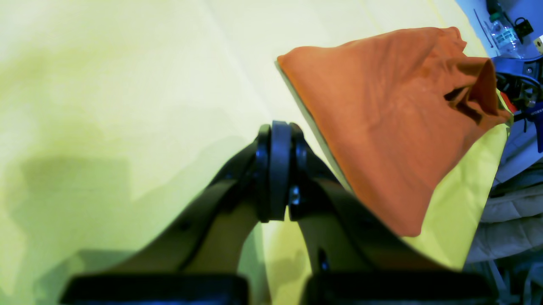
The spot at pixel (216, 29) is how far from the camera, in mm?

The spot at pixel (216, 29) lies at roughly 159 millimeters from the camera.

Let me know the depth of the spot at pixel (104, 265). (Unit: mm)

The distance between the lens and the spot at pixel (104, 265) is 99 millimeters.

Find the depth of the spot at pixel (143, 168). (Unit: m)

Relative to the camera, the spot at pixel (143, 168) sits at a depth of 0.115 meters.

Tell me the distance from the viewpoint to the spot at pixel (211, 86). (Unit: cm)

The camera is separated from the spot at pixel (211, 86) by 14.5 centimeters.

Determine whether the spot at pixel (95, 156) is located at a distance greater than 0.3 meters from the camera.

Nope

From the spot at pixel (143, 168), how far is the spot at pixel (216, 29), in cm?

The direct distance between the spot at pixel (143, 168) and the spot at pixel (216, 29) works out to 10.6 centimeters.

